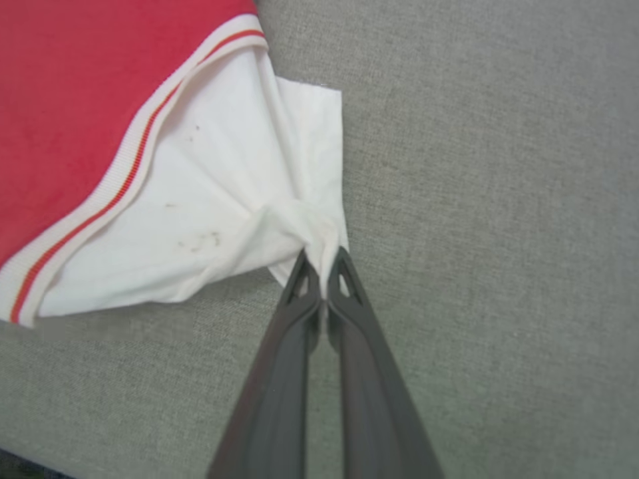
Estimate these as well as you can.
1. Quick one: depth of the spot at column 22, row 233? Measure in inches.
5.1 inches
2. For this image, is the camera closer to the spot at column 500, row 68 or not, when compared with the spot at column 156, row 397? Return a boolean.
false
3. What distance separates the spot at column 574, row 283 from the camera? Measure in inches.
5.9 inches
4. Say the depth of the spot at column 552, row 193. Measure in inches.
6.1 inches
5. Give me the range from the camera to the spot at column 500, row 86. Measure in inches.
6.6 inches
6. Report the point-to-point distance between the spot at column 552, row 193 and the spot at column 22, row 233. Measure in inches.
9.4 inches
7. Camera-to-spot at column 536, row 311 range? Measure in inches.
5.8 inches
